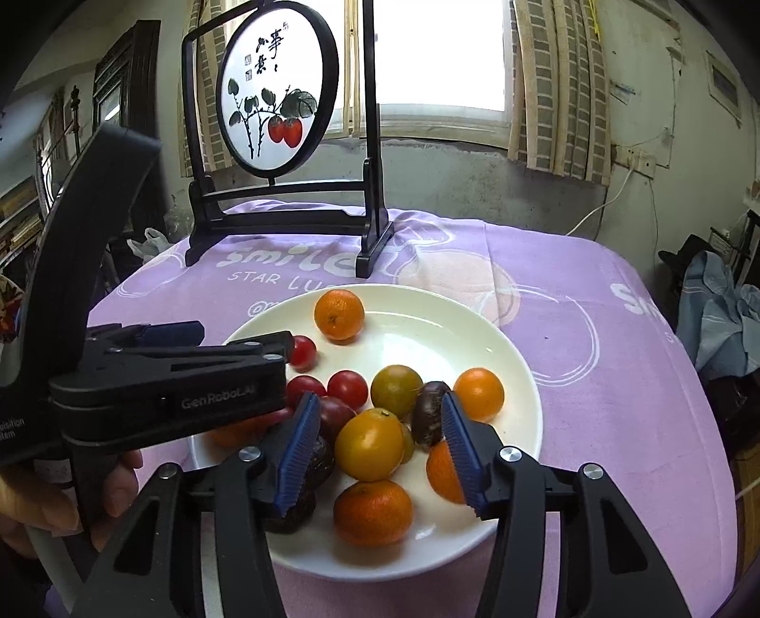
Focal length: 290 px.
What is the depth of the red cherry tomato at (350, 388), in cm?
20.7
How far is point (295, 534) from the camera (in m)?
0.131
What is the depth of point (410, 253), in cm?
40.9
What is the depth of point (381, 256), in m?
0.414
